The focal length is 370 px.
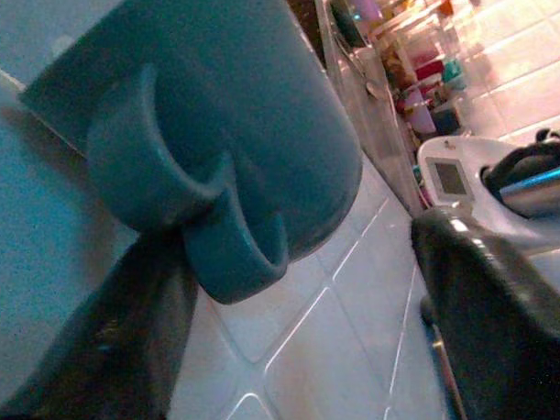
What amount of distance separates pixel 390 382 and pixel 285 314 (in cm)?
14.9

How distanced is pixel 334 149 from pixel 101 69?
62mm

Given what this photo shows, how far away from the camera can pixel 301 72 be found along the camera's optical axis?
0.095 meters

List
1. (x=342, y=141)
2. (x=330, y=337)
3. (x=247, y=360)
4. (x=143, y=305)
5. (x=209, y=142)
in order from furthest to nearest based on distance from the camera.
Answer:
1. (x=330, y=337)
2. (x=247, y=360)
3. (x=342, y=141)
4. (x=209, y=142)
5. (x=143, y=305)

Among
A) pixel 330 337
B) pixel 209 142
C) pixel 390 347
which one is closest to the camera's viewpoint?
pixel 209 142

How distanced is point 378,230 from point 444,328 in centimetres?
33.4

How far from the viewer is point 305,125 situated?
99mm

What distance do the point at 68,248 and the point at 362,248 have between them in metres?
0.274

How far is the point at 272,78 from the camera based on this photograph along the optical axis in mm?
90

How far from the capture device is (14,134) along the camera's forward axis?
99 mm

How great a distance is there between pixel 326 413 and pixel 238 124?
171 millimetres

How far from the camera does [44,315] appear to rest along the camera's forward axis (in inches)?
3.54

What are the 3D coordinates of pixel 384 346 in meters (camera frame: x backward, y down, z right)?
(-0.304, 0.111, 0.085)

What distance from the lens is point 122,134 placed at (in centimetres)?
6.5

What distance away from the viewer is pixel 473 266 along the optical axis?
0.073 metres

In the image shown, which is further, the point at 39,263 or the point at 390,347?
the point at 390,347

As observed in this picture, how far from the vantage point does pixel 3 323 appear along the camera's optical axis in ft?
0.270

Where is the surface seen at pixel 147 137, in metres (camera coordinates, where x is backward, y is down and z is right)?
(-0.063, -0.013, -0.023)

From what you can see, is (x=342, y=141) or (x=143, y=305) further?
(x=342, y=141)

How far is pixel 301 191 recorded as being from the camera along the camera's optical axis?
104mm

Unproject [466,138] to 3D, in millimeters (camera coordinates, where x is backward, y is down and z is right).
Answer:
(-834, -161, 419)

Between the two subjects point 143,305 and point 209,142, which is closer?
point 143,305
